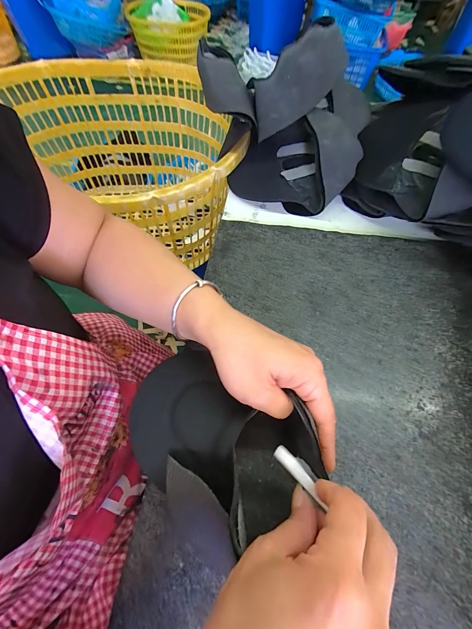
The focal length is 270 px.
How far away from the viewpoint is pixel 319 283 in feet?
1.224

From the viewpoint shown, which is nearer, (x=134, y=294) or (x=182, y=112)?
(x=134, y=294)

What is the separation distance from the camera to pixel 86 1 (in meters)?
1.573

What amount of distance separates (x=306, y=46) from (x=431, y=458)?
52.9cm

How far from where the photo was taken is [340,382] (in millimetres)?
312

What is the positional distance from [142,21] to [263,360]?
2356 mm

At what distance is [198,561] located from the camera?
240mm

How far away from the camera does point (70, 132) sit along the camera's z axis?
0.700m

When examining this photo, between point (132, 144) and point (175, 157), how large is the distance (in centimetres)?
11.7

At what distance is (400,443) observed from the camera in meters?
0.285

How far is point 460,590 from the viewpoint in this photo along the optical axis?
0.231 m

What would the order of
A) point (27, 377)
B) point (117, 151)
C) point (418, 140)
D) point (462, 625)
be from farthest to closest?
point (117, 151), point (418, 140), point (462, 625), point (27, 377)

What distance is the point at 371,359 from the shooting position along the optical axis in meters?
0.326

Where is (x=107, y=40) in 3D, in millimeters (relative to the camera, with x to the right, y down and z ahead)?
(-784, -1675, 1642)

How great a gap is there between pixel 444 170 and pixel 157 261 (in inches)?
15.51

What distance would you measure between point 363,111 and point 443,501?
562 mm

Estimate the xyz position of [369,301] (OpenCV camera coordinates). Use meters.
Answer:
(0.180, -0.018, 0.362)

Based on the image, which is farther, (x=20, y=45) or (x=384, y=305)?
(x=20, y=45)

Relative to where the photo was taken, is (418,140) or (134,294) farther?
(418,140)

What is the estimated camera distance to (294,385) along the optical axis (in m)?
0.204

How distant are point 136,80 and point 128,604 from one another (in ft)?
2.936

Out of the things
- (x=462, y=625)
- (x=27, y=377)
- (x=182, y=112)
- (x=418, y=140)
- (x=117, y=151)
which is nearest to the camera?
(x=27, y=377)

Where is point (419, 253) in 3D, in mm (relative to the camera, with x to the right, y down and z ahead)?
(273, -90, 399)
